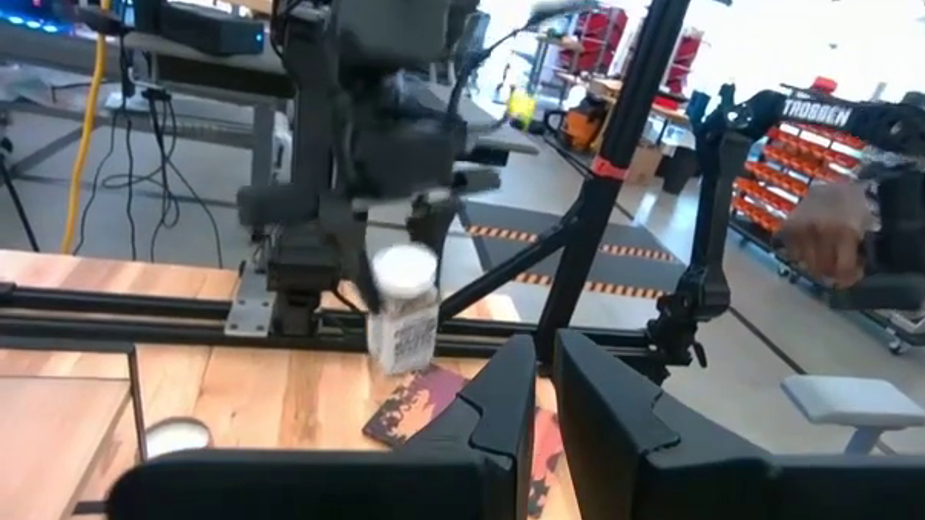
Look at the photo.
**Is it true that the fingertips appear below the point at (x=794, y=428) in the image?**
no

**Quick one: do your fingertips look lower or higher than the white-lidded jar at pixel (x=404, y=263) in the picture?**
lower

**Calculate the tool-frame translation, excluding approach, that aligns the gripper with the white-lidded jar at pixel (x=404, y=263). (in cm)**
left 7.6, down 6.1

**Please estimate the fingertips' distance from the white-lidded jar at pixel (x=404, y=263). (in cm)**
25.9

